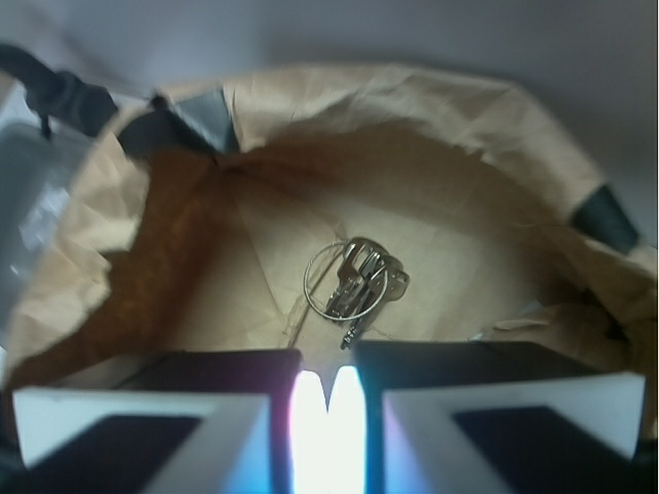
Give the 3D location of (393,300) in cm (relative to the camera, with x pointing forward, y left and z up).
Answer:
(20.0, -4.8, -2.8)

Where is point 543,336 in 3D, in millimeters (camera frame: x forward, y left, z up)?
(183, -129, -47)

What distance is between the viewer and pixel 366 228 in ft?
0.681

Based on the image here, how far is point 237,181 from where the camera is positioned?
22.1cm

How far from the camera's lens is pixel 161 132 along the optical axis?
0.112 m

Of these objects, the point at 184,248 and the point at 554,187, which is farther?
the point at 184,248

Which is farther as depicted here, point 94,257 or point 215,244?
point 215,244

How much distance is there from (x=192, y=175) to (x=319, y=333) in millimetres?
120

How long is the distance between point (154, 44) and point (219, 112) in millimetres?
137

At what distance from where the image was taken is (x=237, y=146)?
122mm

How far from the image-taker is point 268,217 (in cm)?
21.7

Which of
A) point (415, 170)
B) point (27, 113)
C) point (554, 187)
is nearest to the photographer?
point (554, 187)

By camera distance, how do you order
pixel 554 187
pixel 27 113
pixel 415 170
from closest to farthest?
pixel 554 187 → pixel 415 170 → pixel 27 113

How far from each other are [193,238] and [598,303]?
24.3 cm

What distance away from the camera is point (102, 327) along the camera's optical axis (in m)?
0.178

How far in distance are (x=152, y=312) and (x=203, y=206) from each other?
7.6 centimetres

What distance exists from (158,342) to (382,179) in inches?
6.84

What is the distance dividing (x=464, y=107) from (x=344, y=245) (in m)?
0.108

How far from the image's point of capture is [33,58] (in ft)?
0.656

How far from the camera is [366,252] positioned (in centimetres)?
20.6

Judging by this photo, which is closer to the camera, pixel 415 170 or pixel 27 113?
pixel 415 170

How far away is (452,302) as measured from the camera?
7.71 inches

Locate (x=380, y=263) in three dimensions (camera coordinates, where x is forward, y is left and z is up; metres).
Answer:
(0.204, -0.040, -0.007)
